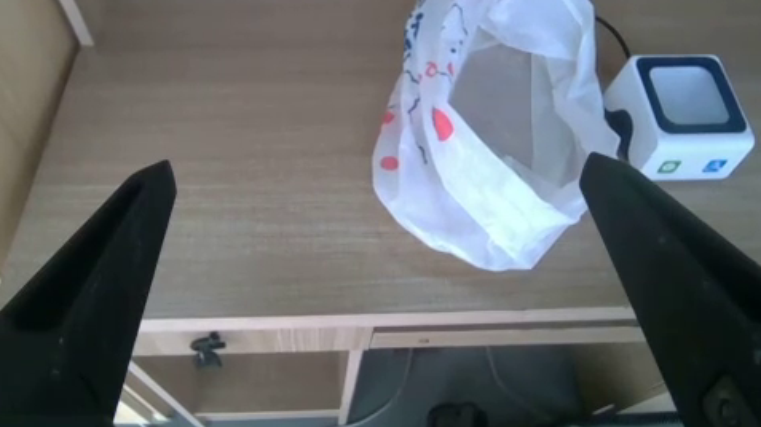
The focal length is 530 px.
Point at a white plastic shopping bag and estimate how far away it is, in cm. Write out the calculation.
Pixel: (495, 109)
Endpoints: (402, 59), (604, 111)
Span in the image = √((604 − 402)² + (111 − 59)²) = 209 px
True span ≈ 19.7 cm
Depth = focal length × true span / span in the image = 530 × 19.7 / 209 = 50.0 cm
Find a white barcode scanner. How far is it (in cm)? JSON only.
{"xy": [686, 117], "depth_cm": 45.9}
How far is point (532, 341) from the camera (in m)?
0.498
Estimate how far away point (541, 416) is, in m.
1.000
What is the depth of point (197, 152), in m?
0.491
